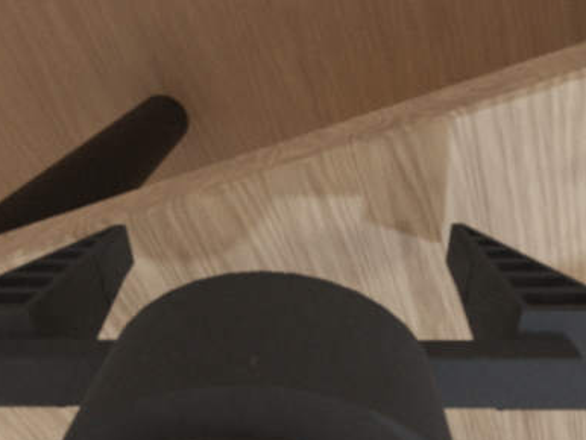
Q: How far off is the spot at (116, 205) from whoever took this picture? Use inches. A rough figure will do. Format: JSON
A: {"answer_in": 7}
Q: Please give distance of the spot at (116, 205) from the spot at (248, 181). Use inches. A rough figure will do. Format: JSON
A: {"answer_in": 2}
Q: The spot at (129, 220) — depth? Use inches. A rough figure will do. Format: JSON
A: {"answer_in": 6}
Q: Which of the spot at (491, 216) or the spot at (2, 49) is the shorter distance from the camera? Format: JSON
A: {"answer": "spot at (491, 216)"}
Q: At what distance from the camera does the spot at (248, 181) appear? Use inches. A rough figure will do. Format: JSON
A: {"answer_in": 6}
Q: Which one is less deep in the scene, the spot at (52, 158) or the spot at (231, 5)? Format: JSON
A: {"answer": "spot at (231, 5)"}
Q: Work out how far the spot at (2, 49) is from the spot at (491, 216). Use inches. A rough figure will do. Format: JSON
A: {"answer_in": 35}
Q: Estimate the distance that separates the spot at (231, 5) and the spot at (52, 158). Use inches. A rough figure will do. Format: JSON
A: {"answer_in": 17}
